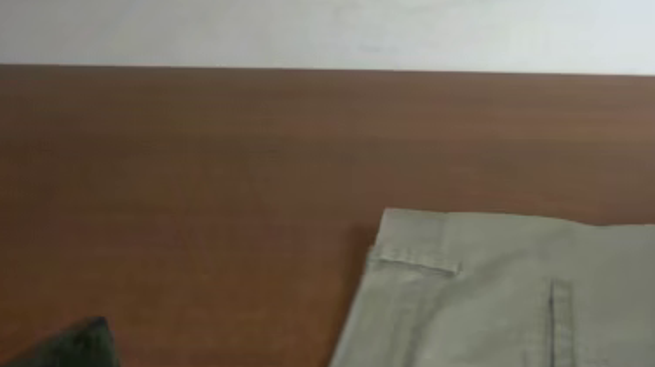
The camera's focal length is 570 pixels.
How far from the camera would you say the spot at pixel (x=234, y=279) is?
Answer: 15 inches, roughly.
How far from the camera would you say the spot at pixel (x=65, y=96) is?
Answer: 24 inches, roughly.
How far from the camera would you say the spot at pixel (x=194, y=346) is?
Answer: 13 inches, roughly.
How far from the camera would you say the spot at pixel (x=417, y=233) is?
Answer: 15 inches, roughly.
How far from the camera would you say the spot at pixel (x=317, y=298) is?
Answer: 14 inches, roughly.
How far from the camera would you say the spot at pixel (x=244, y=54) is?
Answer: 25 inches, roughly.
